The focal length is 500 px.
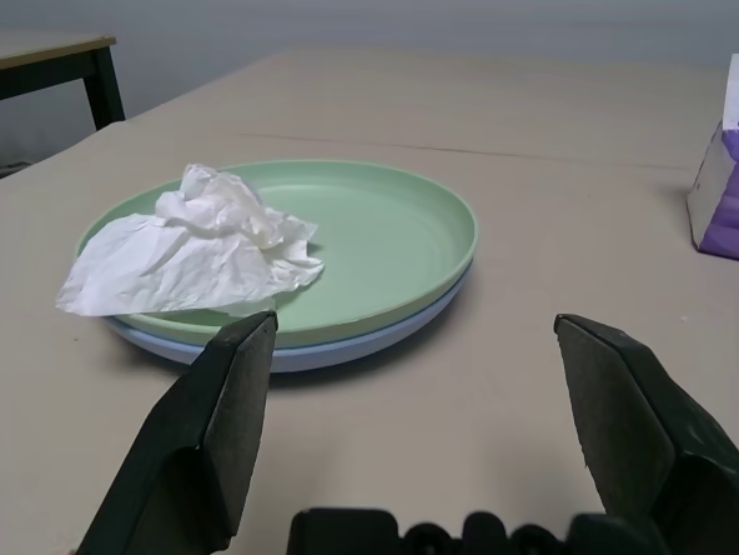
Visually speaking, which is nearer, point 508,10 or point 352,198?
point 352,198

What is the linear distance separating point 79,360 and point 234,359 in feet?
0.49

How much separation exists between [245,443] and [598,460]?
0.229 feet

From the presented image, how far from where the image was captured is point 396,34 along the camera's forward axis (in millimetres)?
1342

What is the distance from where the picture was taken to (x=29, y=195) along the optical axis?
34.7 cm

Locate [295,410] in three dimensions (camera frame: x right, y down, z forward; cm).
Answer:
(-2.8, 5.0, 18.3)

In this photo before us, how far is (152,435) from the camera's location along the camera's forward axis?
7.4 centimetres

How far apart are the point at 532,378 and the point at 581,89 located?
628 millimetres

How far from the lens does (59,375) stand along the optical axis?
7.68 inches

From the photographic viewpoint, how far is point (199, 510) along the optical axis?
0.08m

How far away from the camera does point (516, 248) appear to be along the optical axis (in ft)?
0.96

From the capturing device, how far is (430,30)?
4.339 ft

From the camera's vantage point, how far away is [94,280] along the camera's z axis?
17.6 cm

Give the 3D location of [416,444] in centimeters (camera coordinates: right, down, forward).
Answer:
(1.6, 5.8, 17.1)

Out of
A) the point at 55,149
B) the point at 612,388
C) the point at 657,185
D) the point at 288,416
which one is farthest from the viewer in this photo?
the point at 55,149

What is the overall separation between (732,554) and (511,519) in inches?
3.45

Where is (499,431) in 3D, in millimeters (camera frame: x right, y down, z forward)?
(47, 56, 176)

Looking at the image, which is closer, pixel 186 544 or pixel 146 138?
pixel 186 544

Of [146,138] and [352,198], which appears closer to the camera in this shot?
[352,198]

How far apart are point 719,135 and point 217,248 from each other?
0.997 ft

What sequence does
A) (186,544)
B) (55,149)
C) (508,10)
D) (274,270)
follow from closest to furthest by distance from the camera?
(186,544), (274,270), (508,10), (55,149)

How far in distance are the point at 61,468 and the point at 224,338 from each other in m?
0.11

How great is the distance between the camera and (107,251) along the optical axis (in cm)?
18.5
